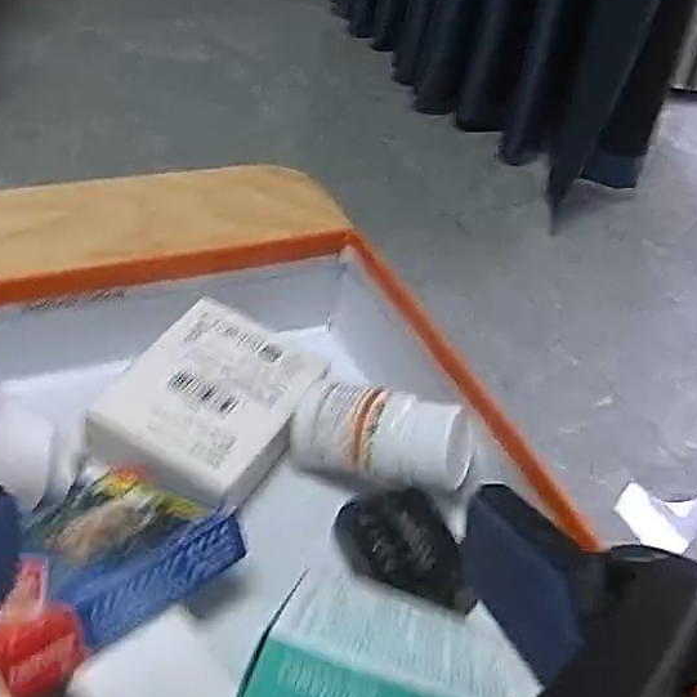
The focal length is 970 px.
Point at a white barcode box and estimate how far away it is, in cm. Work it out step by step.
Location: (205, 416)
Endpoints: (131, 364), (286, 451)
Size in pixels = √((286 - 131)² + (451 - 364)²) = 178 px
Physical size ≈ 6.3 cm
Depth = focal length × physical size / size in pixels = 970 × 6.3 / 178 = 34.3 cm
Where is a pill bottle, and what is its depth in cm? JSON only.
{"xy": [385, 436], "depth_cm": 32.0}
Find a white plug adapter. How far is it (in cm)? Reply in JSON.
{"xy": [155, 688], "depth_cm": 24.4}
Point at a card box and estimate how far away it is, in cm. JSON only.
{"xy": [121, 564], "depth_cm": 26.3}
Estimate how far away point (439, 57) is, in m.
1.386
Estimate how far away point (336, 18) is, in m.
1.686
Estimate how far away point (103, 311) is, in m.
0.364
